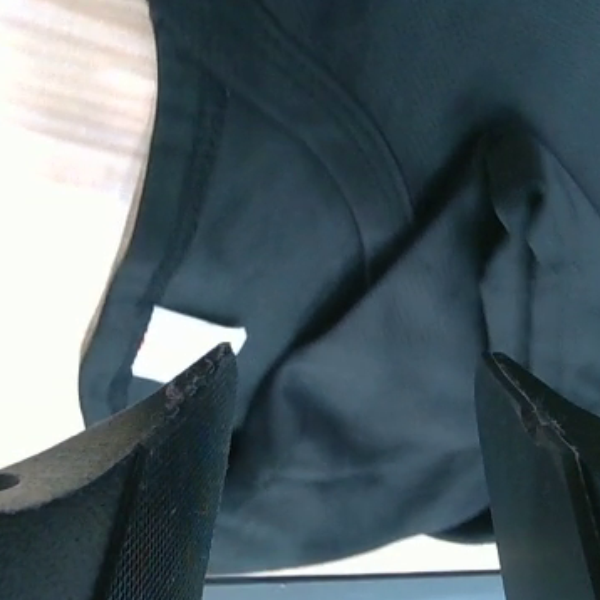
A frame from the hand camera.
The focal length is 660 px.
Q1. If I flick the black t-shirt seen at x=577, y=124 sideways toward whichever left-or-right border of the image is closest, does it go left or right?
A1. right

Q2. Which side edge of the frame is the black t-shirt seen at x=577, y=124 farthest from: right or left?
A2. left

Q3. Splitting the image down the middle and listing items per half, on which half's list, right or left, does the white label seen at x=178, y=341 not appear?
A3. right

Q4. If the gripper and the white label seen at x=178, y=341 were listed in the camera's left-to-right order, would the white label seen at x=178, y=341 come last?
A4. no

